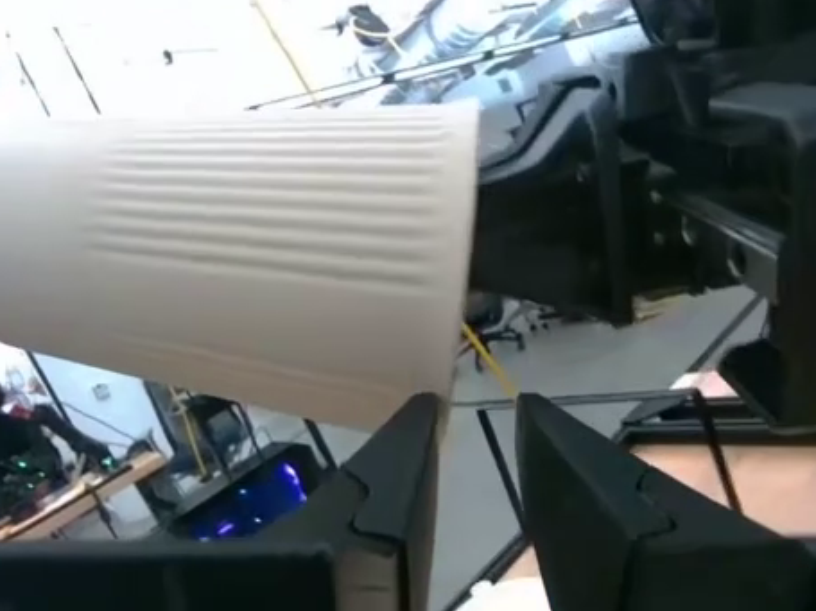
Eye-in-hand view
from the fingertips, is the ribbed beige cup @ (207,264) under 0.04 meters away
No
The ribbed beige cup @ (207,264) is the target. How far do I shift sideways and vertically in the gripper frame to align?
Left 0.054 meters; up 0.027 meters
